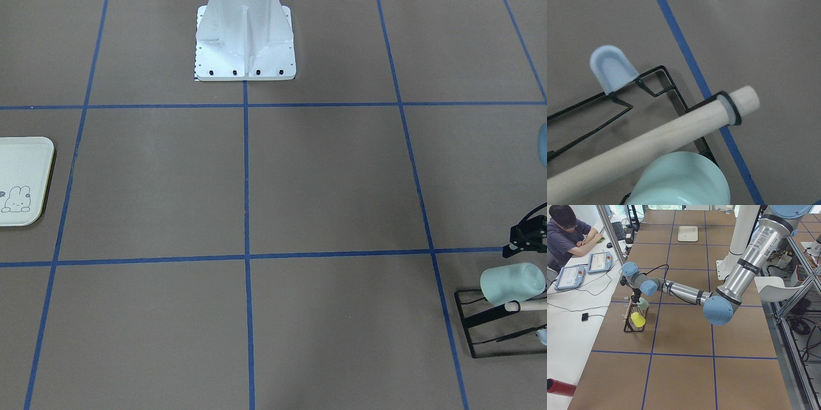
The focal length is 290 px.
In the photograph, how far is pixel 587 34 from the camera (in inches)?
12.67

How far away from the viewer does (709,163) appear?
0.697 feet

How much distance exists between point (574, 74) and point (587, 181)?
20.7 cm

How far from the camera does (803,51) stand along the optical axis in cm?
34.9

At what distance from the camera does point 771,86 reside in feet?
1.112

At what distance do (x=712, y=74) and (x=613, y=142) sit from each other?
13.3cm

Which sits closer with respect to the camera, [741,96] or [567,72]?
[741,96]

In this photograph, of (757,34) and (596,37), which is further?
(757,34)

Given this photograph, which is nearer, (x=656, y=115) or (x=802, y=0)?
(x=656, y=115)

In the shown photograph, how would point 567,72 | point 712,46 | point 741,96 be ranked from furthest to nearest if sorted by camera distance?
point 712,46 → point 567,72 → point 741,96

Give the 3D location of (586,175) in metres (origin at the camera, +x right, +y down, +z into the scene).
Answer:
(-0.044, 0.033, 0.134)

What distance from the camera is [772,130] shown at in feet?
1.093

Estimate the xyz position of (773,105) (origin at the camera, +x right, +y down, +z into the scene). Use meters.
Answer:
(0.105, 0.003, 0.337)

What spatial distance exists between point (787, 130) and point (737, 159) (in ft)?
0.229

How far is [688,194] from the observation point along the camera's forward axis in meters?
0.162

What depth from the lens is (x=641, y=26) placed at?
33.0cm

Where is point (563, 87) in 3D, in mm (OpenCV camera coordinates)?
(-128, -16, 312)

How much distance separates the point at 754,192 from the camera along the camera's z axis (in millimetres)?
323

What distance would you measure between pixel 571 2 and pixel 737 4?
7.46 inches

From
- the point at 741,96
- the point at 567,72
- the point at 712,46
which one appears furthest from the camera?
the point at 712,46

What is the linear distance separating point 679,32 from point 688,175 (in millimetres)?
199

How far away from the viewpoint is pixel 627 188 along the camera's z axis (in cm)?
30.7

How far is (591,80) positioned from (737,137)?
0.172 meters
